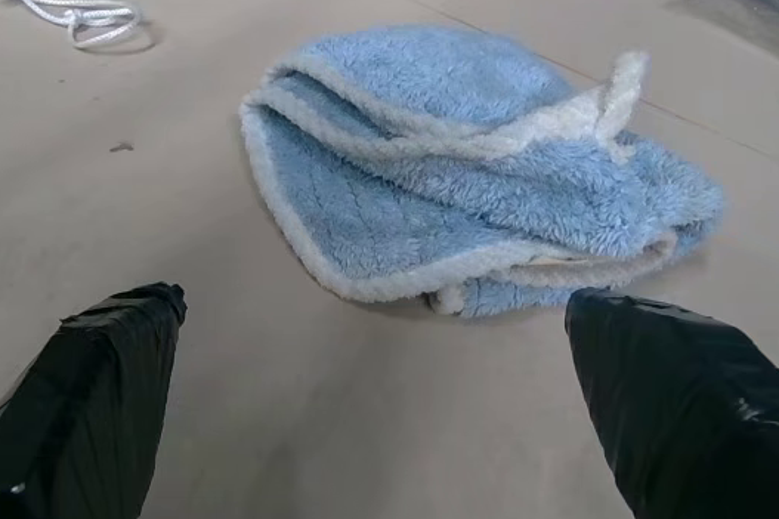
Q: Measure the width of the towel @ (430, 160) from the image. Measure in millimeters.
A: 159
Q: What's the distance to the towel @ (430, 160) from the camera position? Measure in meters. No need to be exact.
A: 0.18
